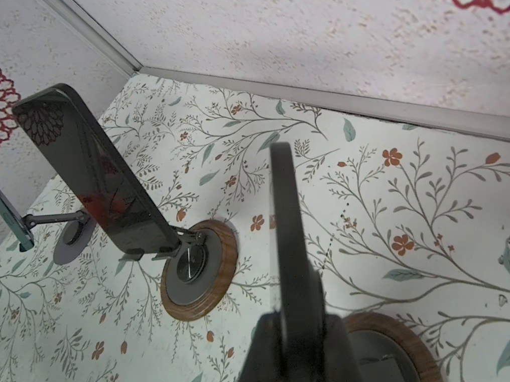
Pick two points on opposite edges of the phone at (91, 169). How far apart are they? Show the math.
Physical size ≈ 14.5 cm
Edges: (37, 93), (150, 252)
Size in pixels = √((150 - 37)² + (252 - 93)²) = 195 px
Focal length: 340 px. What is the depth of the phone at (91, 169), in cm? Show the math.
Depth = focal length × physical size / size in pixels = 340 × 14.5 / 195 = 25.3 cm
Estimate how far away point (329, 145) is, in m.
0.348
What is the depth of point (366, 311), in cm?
24.7
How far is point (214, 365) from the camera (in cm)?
28.3
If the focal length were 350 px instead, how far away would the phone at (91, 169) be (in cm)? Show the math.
Depth = focal length × physical size / size in pixels = 350 × 14.5 / 195 = 26.0 cm
